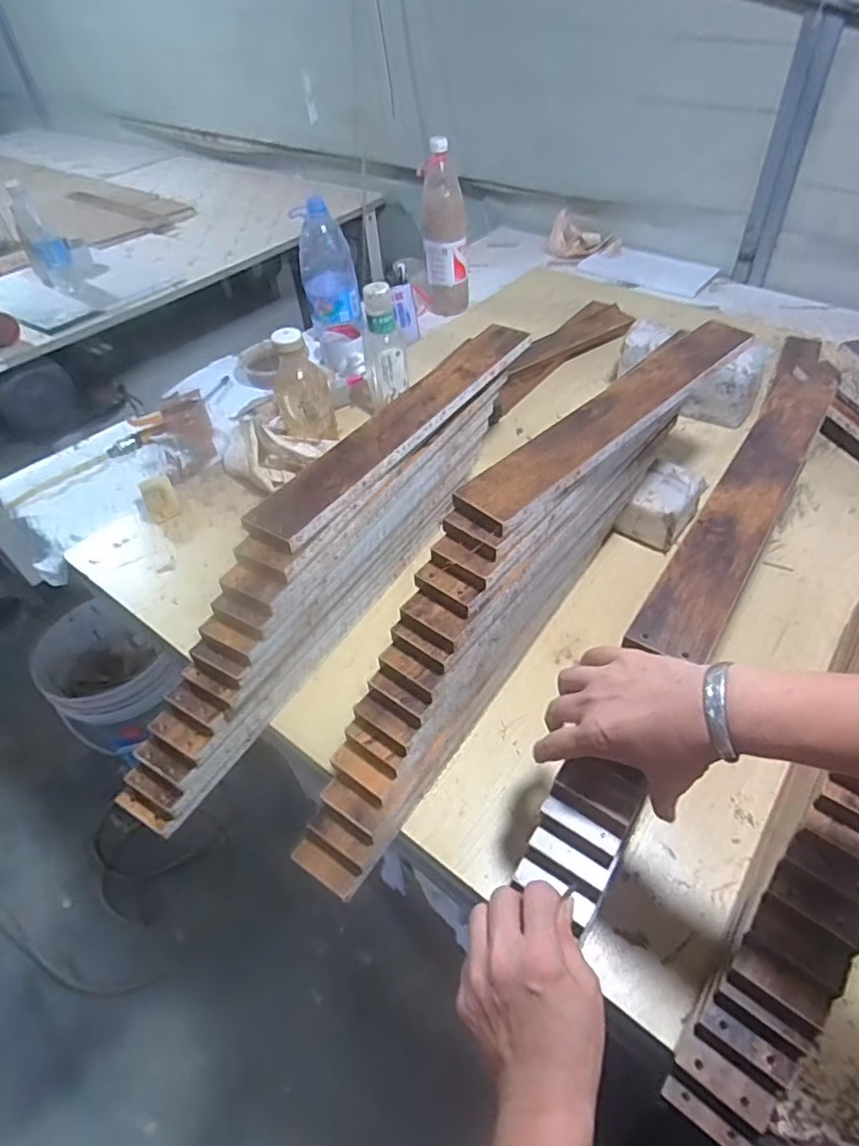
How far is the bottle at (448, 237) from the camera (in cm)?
122.6
